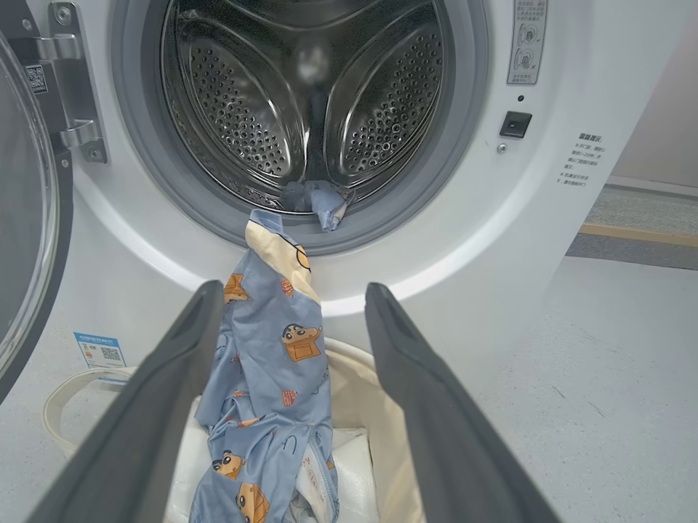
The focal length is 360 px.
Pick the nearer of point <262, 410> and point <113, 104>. point <113, 104>
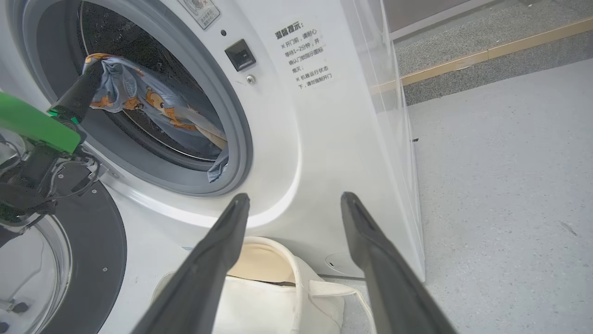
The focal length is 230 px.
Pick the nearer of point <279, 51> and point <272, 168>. point <279, 51>
